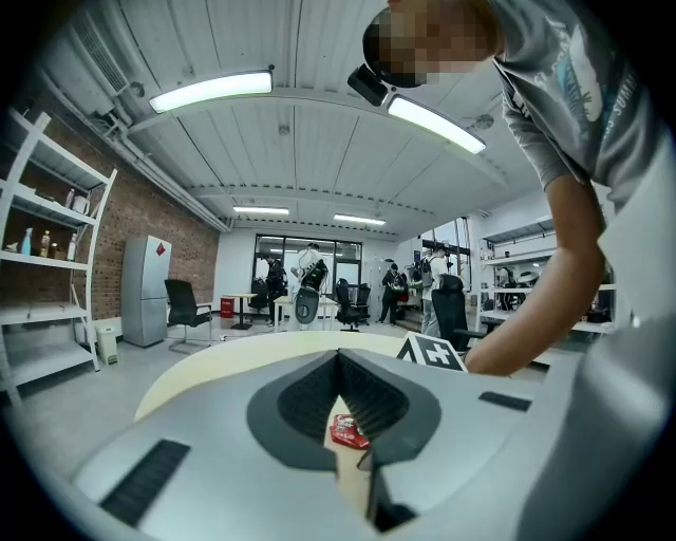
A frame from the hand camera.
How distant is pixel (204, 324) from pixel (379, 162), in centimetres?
471.2 cm
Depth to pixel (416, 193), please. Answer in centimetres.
295.0 cm
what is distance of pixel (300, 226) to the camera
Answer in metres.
4.957 m
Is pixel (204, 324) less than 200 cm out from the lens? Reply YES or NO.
NO
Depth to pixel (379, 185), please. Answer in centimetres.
281.7 cm
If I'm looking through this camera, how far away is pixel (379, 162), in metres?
2.179 m
